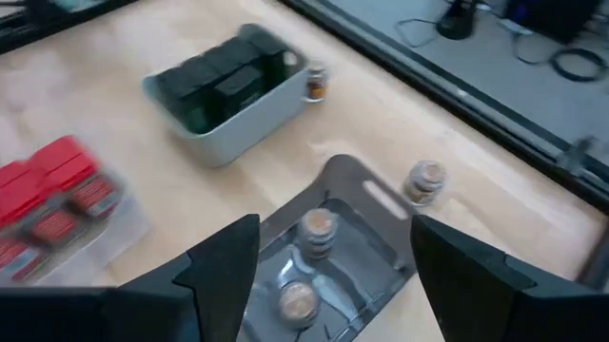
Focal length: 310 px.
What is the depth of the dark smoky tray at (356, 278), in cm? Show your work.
True span ~ 16.1 cm
Edge pixels: (266, 220), (372, 318)
Span in pixels = sqrt((372 - 266)**2 + (318 - 220)**2) = 144 px
Depth = focal length * true span / span in pixels = 310 * 16.1 / 144 = 34.7 cm
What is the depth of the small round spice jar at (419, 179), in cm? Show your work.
True span ~ 3.8 cm
Edge pixels: (410, 172), (438, 192)
Span in pixels = sqrt((438 - 410)**2 + (192 - 172)**2) = 34 px
Depth = focal length * true span / span in pixels = 310 * 3.8 / 34 = 34.6 cm
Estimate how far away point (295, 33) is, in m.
0.576
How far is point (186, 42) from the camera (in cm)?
56.1
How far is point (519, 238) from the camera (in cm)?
37.0
